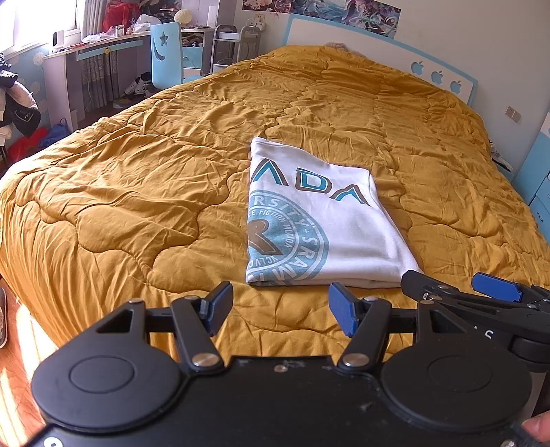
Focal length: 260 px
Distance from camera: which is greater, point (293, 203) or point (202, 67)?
point (202, 67)
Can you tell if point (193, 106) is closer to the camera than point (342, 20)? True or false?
true
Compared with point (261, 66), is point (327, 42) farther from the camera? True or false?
true
